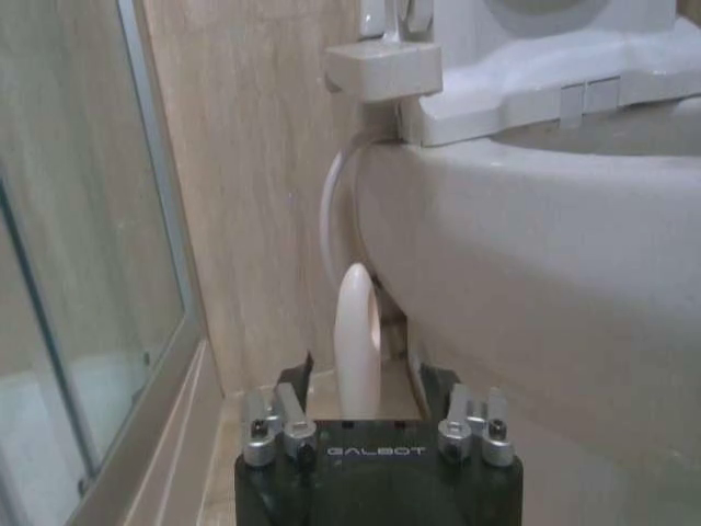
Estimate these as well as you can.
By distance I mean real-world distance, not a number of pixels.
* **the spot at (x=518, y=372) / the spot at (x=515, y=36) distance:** 301 millimetres
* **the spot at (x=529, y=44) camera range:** 404 millimetres
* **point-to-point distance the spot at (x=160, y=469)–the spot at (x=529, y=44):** 647 millimetres
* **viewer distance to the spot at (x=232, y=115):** 634 millimetres
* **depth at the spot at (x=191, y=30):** 608 millimetres
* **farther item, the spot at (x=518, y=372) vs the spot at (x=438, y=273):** the spot at (x=438, y=273)
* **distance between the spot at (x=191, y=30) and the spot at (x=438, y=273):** 540 millimetres
